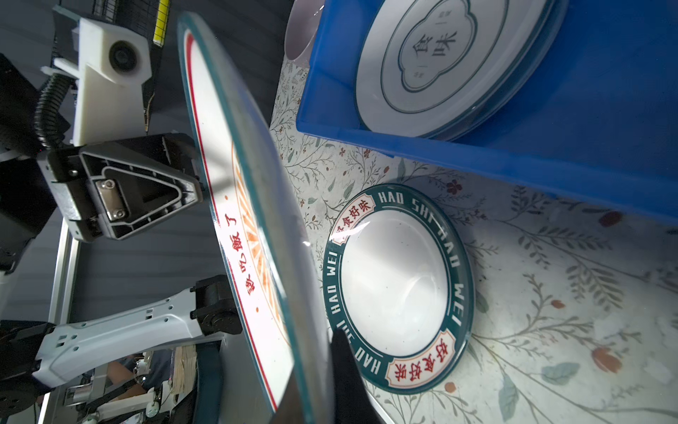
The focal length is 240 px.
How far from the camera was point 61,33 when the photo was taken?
155mm

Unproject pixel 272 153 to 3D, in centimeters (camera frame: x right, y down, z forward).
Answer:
(-1.5, -1.4, 6.6)

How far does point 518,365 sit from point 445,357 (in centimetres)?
4.9

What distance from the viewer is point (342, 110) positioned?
0.331 m

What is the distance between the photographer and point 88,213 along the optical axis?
0.564 feet

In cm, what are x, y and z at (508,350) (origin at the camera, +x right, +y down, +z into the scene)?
(13.8, 10.3, 18.0)

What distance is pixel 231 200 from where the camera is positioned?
0.164 meters

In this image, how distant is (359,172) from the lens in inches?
13.60

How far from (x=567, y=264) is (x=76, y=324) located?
23.65 inches

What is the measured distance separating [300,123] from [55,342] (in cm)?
45.2

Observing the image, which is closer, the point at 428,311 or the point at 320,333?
the point at 320,333

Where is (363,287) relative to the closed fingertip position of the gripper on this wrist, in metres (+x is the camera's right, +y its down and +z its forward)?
(0.047, 0.044, 0.204)

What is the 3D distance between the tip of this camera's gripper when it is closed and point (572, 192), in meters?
0.114

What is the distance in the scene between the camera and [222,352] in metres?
0.730

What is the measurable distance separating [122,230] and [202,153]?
0.269 ft

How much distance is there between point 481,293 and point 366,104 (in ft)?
0.748

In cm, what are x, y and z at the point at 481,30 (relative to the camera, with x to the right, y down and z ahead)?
(13.5, -14.4, 20.7)

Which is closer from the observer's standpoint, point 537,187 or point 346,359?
point 346,359

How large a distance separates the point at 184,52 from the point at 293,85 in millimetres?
516

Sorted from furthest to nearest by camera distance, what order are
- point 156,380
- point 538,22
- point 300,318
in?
point 156,380 > point 538,22 > point 300,318

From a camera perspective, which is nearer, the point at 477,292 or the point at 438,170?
the point at 477,292

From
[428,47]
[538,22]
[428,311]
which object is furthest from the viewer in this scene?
[428,47]

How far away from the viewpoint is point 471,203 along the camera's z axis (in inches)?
8.49

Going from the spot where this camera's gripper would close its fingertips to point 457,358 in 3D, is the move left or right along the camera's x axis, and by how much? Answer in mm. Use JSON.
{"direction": "right", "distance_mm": 102}

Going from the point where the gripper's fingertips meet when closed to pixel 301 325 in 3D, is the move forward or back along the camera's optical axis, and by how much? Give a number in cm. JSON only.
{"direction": "back", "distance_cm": 3.6}

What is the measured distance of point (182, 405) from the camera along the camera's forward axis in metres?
0.625

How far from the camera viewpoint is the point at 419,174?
10.40 inches
